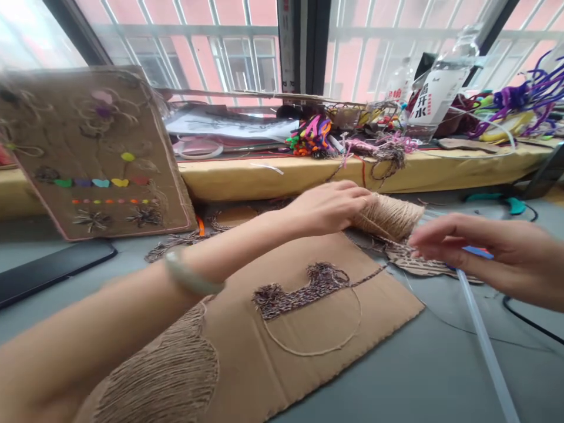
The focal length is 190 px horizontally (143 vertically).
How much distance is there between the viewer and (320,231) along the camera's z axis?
198 millimetres

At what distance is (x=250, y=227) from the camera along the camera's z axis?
0.586ft

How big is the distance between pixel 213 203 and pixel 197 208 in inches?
1.46

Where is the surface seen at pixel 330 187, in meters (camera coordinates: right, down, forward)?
(0.063, -0.041, 0.235)

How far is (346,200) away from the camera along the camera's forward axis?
20.9 centimetres

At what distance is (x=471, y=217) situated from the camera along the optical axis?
0.11 m

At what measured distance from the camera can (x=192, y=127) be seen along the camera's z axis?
0.40 meters

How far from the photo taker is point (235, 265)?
160 mm

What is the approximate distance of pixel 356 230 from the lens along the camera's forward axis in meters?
0.31

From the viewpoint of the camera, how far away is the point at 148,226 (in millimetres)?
335

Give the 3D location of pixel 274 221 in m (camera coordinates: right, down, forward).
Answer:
(-0.007, 0.013, 0.182)

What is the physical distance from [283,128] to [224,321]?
1.419 ft

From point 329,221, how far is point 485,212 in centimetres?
41.7

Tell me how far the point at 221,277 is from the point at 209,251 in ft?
0.10

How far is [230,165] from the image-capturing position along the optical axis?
0.33 m

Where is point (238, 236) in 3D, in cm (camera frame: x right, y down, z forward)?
(-3.8, 3.0, 16.9)
